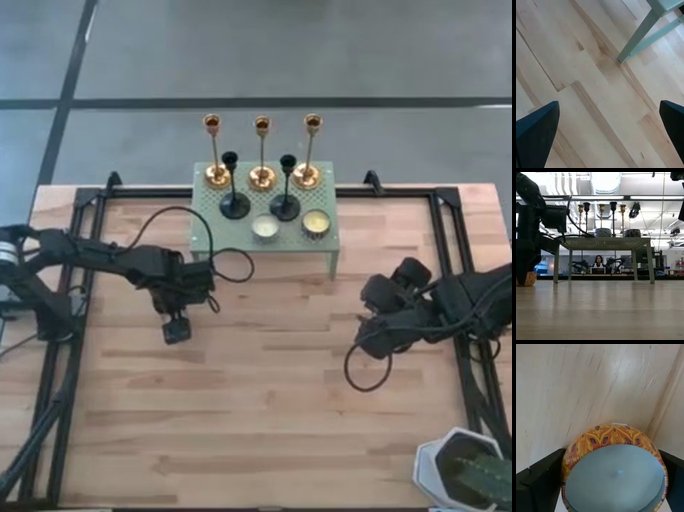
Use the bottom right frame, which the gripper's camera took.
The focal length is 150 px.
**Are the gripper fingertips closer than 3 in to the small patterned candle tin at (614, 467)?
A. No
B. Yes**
B

